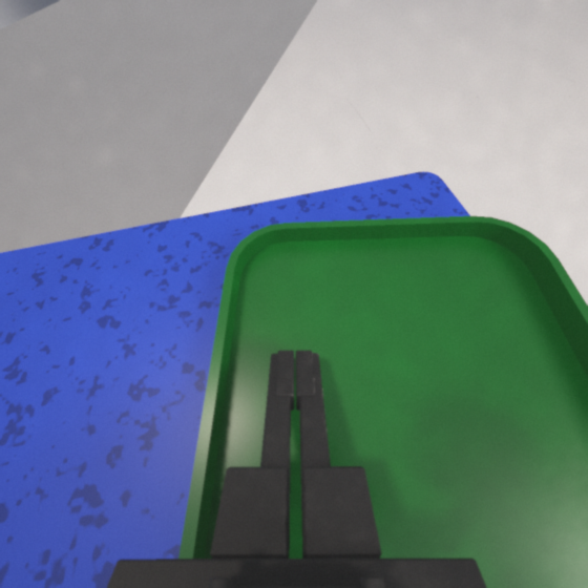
<question>How far does the spot at pixel (415, 11) sit from the tray at (415, 386), in cm? Round it.</question>
<answer>61</answer>
<question>Less than 20 cm from the camera: is that where the tray at (415, 386) is?</question>
<answer>yep</answer>
<question>how much behind the spot at pixel (513, 160) is the spot at pixel (273, 74)
(in cm) Round it.</question>
<answer>11</answer>
<question>Need to know the nearer one: the spot at pixel (415, 11) or the spot at pixel (71, 351).</question>
<answer>spot at pixel (71, 351)</answer>
<question>Kindly provide the distance between the spot at pixel (513, 160) and the spot at pixel (273, 74). (in cm) Round it.</question>
<answer>31</answer>
<question>How far is the spot at pixel (436, 55) from where the picture was taken, in cm? Round it.</question>
<answer>33</answer>
